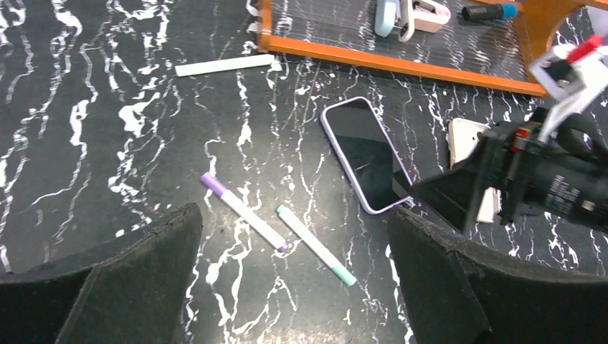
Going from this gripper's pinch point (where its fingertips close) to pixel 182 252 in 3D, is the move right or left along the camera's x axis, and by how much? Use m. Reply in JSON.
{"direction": "left", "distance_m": 0.045}

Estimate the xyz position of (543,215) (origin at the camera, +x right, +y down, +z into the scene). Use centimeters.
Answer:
(37.7, 6.2, 47.2)

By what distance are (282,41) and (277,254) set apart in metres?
0.264

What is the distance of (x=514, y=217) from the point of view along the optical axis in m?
0.277

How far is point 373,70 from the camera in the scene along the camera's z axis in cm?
45.4

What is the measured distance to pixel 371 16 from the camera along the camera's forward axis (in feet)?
1.570

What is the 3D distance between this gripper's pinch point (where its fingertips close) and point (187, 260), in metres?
0.052

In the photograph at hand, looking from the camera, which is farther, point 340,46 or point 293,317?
point 340,46

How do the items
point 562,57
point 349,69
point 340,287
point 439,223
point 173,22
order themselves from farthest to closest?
point 349,69 > point 439,223 > point 173,22 > point 340,287 > point 562,57

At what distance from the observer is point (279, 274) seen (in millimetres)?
343

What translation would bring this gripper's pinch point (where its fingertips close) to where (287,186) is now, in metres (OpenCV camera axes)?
(-0.011, -0.004, 0.223)

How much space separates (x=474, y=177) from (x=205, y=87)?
12.08 inches

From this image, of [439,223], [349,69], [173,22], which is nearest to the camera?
[173,22]

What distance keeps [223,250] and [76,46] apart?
0.930ft

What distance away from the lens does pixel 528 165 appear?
0.254 meters

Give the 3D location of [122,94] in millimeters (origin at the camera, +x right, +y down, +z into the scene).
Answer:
(-198, -91, 347)

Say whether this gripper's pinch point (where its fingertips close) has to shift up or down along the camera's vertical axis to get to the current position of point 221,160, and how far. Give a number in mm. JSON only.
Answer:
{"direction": "up", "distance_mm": 35}

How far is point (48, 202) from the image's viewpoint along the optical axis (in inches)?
11.84

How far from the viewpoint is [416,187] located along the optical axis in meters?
0.332

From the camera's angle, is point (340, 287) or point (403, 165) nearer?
point (340, 287)

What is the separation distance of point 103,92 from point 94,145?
6.4 cm

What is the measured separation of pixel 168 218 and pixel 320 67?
0.362m

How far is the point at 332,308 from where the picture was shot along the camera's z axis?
0.349 metres

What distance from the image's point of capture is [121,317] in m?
0.082

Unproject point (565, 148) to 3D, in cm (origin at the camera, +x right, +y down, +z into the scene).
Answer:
(22.5, -2.2, 25.8)

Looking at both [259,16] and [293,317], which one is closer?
[293,317]

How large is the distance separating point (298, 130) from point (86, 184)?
241 mm
